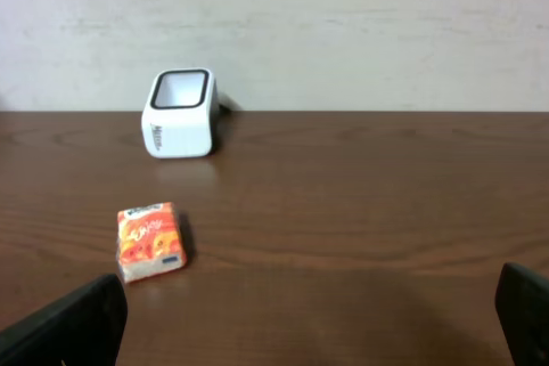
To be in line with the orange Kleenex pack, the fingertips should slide 12.8 cm to the left.
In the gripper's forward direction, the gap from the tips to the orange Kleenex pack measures 17.8 cm.
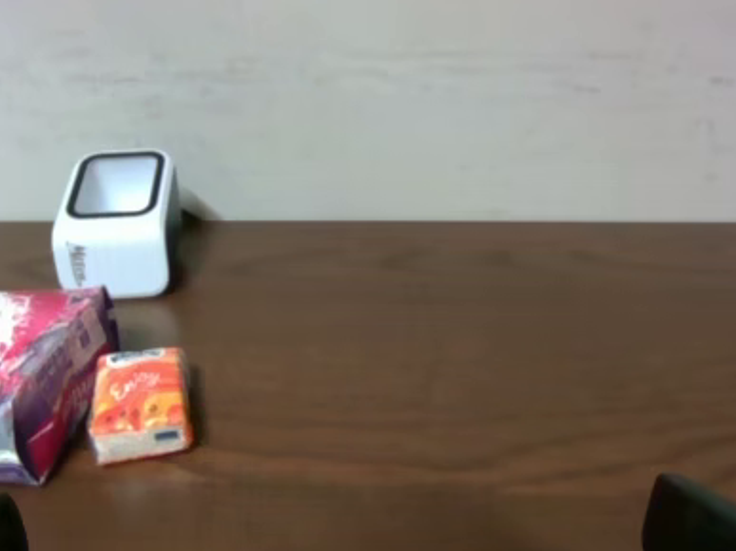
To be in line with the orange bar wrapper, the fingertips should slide 9.6 cm to the left.
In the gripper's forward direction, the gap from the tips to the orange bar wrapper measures 19.7 cm.
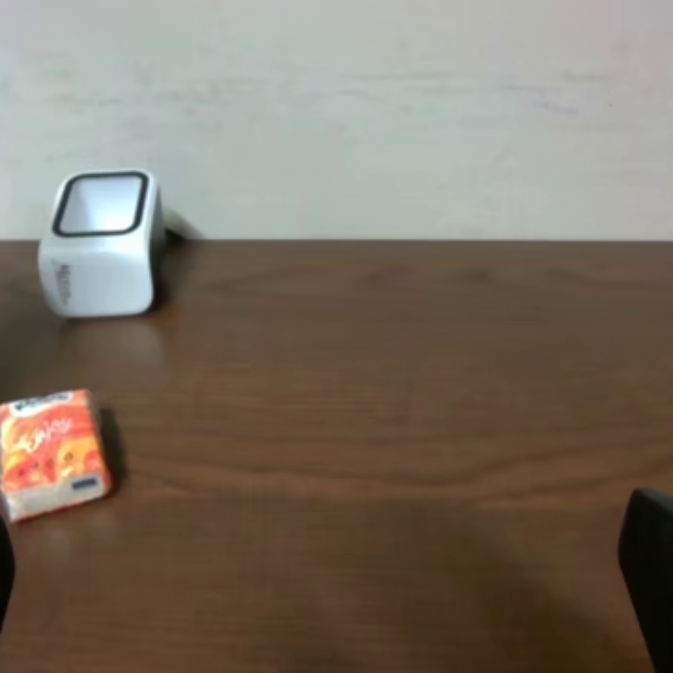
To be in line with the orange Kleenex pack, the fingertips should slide 12.8 cm to the left.
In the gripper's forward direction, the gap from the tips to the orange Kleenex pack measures 17.8 cm.
